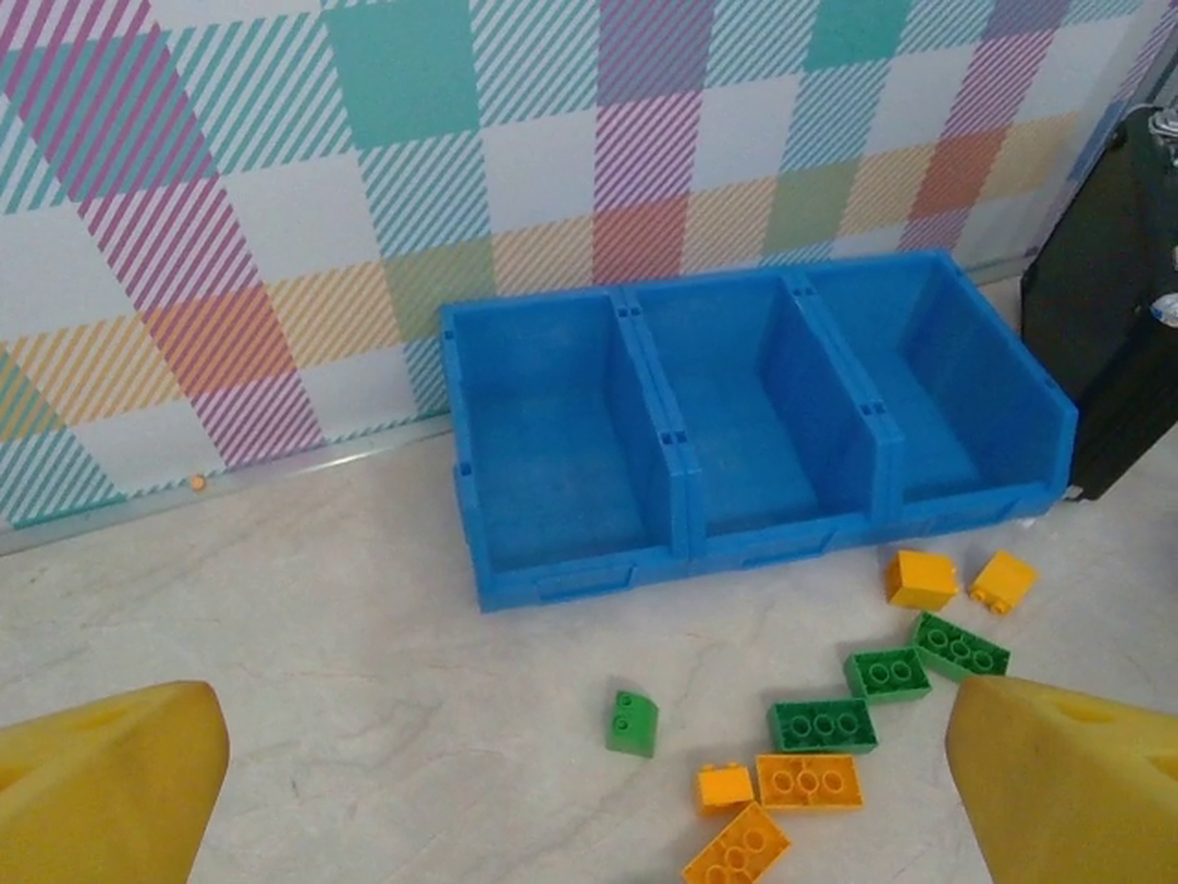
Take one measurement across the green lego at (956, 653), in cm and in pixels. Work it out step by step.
Real size: about 3.6 cm
Opposite edges: (946, 676), (968, 631)
Apparent size = sqrt((968 - 946)^2 + (676 - 631)^2) = 50 px
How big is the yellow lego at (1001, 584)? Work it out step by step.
Real size: about 4.1 cm
Opposite edges: (989, 605), (1018, 560)
Apparent size = sqrt((1018 - 989)^2 + (605 - 560)^2) = 54 px
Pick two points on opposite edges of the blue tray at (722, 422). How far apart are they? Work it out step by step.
Real size: about 25.1 cm
Opposite edges: (742, 271), (780, 560)
Apparent size = sqrt((780 - 742)^2 + (560 - 271)^2) = 291 px
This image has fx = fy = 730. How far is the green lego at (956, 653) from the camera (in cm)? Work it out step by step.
Distance from the camera = focal length * real size / apparent size = 730 * 3.6 / 50 = 52.6 cm
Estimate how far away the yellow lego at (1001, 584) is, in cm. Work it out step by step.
Distance from the camera = focal length * real size / apparent size = 730 * 4.1 / 54 = 55.4 cm
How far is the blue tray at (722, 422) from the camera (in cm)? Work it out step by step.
Distance from the camera = focal length * real size / apparent size = 730 * 25.1 / 291 = 63.0 cm
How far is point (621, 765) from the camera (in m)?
0.48
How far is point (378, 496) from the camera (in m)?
0.61
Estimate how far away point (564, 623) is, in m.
0.54
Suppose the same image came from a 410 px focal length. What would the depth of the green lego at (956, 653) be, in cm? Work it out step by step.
Distance from the camera = focal length * real size / apparent size = 410 * 3.6 / 50 = 29.5 cm
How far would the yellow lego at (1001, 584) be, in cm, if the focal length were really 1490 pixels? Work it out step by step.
Distance from the camera = focal length * real size / apparent size = 1490 * 4.1 / 54 = 113.1 cm
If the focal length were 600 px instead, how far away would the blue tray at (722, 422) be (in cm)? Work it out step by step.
Distance from the camera = focal length * real size / apparent size = 600 * 25.1 / 291 = 51.8 cm
